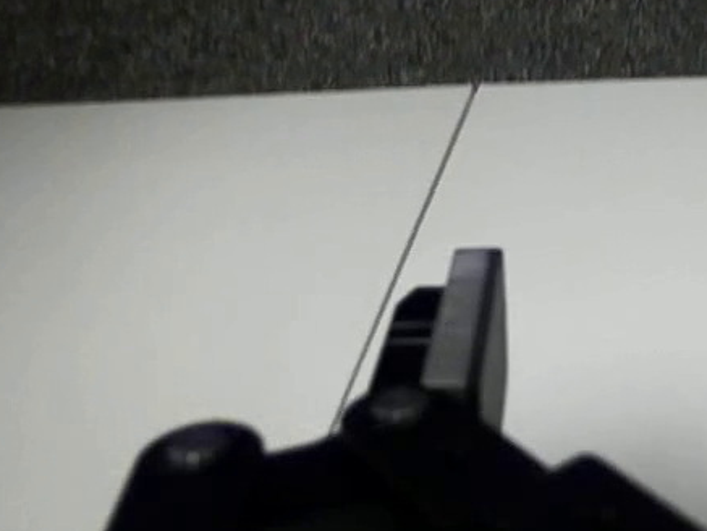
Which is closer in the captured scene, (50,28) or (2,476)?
(2,476)

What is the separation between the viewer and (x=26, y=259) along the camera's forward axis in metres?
0.720

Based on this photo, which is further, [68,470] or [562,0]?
[562,0]

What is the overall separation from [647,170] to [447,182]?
0.428 ft

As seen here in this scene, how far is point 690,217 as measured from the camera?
2.056ft

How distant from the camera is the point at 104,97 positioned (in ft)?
3.710

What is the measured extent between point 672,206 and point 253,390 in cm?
26.9

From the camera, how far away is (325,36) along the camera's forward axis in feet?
3.422

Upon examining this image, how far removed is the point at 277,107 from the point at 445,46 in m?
0.195

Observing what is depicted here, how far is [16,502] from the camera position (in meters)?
0.505

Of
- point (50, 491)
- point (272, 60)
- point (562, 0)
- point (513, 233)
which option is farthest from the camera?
point (272, 60)

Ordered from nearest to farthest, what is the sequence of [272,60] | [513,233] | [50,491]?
1. [50,491]
2. [513,233]
3. [272,60]

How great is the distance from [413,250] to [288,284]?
2.81 inches

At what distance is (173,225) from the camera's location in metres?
0.729

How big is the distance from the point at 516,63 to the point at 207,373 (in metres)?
0.546

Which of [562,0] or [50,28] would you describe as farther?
[50,28]

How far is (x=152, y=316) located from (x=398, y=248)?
0.136m

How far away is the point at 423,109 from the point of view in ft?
2.816

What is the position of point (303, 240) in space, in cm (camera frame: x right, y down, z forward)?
(-2.7, -1.6, 68.3)

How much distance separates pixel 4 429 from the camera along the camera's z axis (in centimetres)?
55.6

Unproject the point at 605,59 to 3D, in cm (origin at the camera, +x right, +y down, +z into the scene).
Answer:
(23.0, -18.9, 98.5)

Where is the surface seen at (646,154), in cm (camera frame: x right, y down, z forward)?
(19.3, -7.2, 71.0)

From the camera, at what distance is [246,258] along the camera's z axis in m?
0.673
